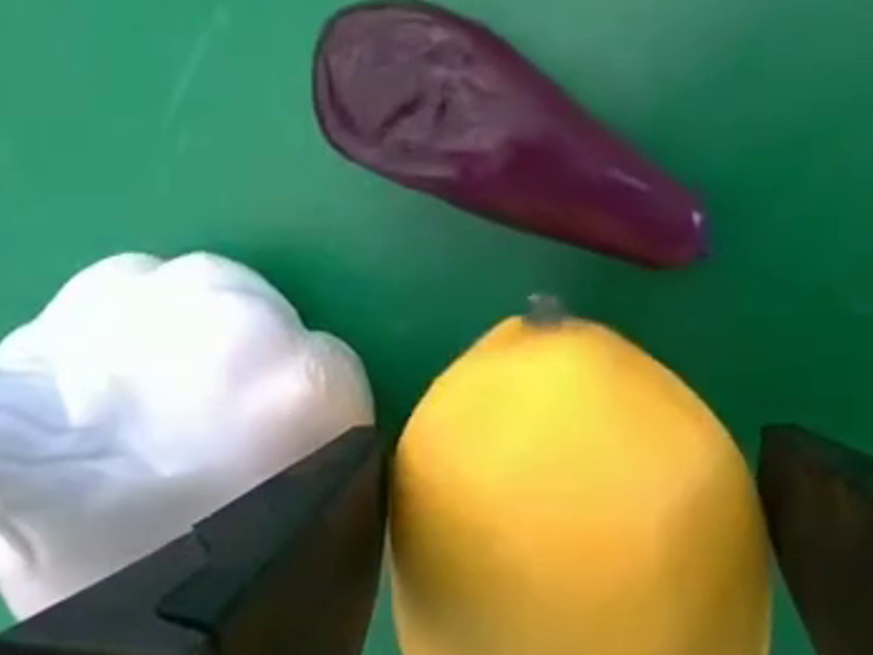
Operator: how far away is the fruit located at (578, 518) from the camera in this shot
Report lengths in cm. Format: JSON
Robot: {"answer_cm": 9.1}
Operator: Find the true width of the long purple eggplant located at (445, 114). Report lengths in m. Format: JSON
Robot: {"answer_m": 0.020}
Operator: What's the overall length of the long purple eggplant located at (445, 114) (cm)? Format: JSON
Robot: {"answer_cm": 5.5}
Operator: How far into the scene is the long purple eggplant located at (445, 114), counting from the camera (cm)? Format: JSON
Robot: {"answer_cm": 10.3}
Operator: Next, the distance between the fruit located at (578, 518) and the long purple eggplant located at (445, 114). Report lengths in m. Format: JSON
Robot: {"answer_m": 0.052}
